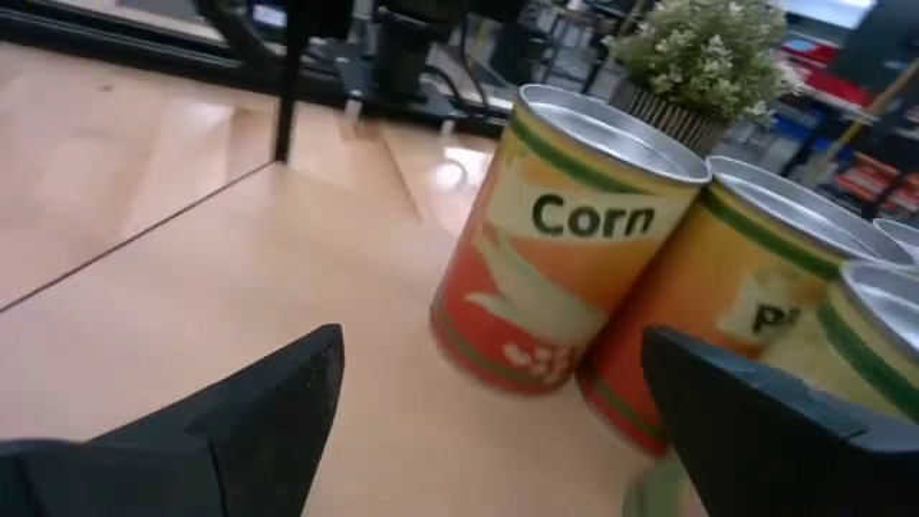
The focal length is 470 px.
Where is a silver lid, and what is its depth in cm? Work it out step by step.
Pixel: (600, 128)
Edges: (520, 89), (710, 179)
Apparent span = √((710 − 520)² + (179 − 89)²) = 210 px
Physical span ≈ 6.9 cm
Depth = focal length × physical span / apparent span = 470 × 6.9 / 210 = 15.4 cm
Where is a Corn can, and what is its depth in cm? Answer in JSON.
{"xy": [847, 349], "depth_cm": 9.6}
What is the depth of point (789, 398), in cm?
6.8
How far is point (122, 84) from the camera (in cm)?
37.6
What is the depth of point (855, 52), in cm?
229.7
